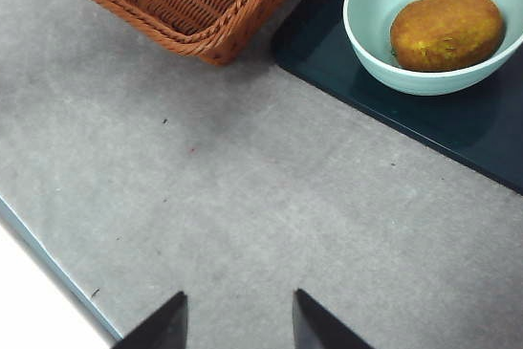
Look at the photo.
Query: What's the left-right, up-down, front-back correction to get the jaws on the golden fruit at column 446, row 28?
A) 13.6 cm to the left / 7.5 cm down / 20.3 cm forward
B) 13.6 cm to the right / 7.5 cm up / 20.3 cm forward
C) 13.6 cm to the left / 7.5 cm up / 20.3 cm forward
D) 13.6 cm to the right / 7.5 cm down / 20.3 cm forward
Result: B) 13.6 cm to the right / 7.5 cm up / 20.3 cm forward
